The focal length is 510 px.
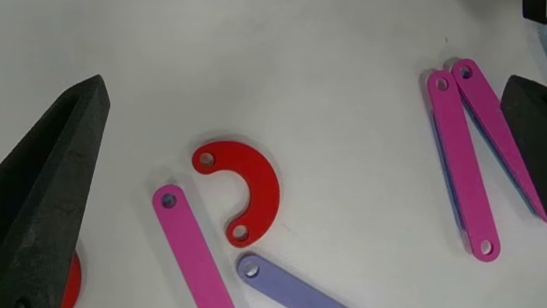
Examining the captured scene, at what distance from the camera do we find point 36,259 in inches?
3.33

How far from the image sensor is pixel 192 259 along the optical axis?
12.23 inches

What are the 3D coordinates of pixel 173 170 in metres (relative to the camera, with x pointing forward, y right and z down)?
(0.322, -0.063, 0.010)

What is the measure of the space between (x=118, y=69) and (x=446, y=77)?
218mm

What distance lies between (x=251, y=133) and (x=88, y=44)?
0.388 feet

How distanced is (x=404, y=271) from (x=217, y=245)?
0.125 m

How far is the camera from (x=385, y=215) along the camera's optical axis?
1.125 feet

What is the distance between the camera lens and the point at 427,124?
0.350 metres

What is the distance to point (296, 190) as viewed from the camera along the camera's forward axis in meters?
0.334

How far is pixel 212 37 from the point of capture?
1.080 ft

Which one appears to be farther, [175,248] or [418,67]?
[418,67]

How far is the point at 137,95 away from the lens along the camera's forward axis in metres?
0.321

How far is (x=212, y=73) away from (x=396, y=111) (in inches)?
5.00

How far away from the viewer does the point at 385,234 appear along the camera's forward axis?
0.342m

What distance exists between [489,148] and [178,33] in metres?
0.227

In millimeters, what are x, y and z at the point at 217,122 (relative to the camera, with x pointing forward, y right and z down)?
(328, -36, -21)

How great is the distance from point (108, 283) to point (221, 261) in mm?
70

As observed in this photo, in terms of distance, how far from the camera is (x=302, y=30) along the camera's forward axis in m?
0.339

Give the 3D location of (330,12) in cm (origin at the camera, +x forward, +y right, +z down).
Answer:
(34.2, 3.9, -9.7)

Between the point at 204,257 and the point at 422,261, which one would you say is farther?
the point at 422,261

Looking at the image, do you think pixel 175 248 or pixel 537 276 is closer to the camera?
pixel 175 248
